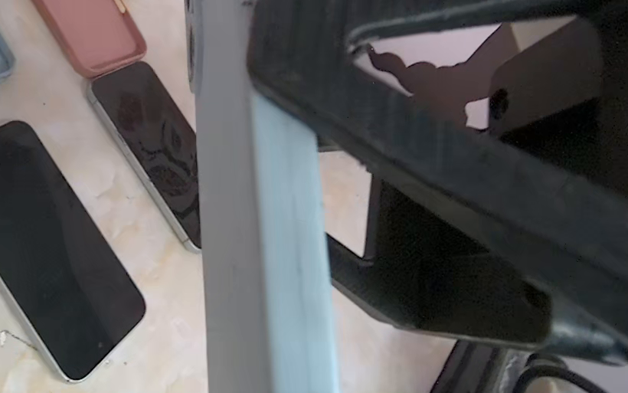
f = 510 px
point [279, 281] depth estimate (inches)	3
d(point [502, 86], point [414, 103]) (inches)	3
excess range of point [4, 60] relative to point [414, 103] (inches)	9
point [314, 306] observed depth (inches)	3
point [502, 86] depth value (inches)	6
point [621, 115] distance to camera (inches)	4
